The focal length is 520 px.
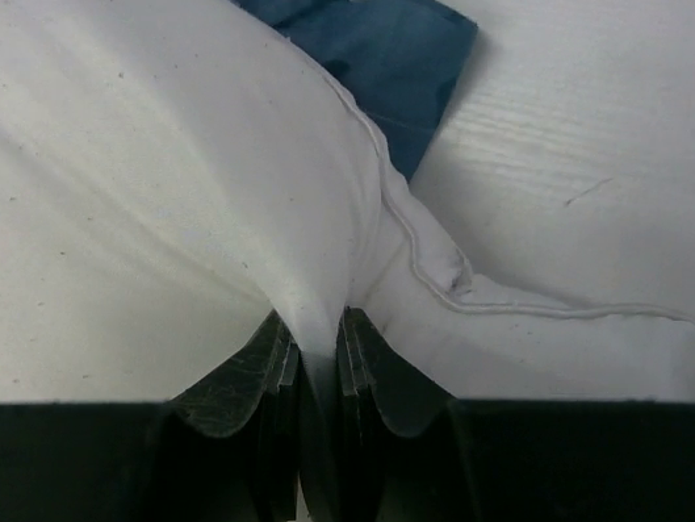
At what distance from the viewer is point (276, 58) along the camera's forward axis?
177mm

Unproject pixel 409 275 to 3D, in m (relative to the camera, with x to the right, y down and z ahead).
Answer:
(0.021, 0.005, 0.179)

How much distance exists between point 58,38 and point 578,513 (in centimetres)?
21.5

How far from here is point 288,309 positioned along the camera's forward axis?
0.438 ft

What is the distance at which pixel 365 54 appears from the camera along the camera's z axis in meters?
0.209

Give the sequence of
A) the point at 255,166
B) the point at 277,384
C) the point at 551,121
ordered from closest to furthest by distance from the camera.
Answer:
the point at 277,384
the point at 255,166
the point at 551,121

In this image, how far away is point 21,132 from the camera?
18.8 centimetres

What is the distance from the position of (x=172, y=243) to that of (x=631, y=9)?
20.3cm

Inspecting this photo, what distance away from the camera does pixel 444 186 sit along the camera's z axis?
0.236m

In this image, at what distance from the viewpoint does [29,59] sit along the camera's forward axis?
0.185m

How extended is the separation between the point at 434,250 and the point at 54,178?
0.467 ft

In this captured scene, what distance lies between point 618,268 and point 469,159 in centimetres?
7.6

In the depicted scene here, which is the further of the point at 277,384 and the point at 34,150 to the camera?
the point at 34,150

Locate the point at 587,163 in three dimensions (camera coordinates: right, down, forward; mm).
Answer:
(101, -41, 221)

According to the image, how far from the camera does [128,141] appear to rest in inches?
6.93

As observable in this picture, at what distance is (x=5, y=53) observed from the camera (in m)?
0.188

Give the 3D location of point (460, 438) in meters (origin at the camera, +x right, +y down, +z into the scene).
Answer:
(0.008, 0.013, 0.038)

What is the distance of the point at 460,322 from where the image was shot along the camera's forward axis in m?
0.189

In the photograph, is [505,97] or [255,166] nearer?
[255,166]

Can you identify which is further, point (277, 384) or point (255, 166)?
point (255, 166)

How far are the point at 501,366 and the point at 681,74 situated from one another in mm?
135

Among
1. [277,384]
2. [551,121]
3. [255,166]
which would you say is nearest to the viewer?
[277,384]

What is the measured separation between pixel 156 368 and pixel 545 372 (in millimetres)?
142
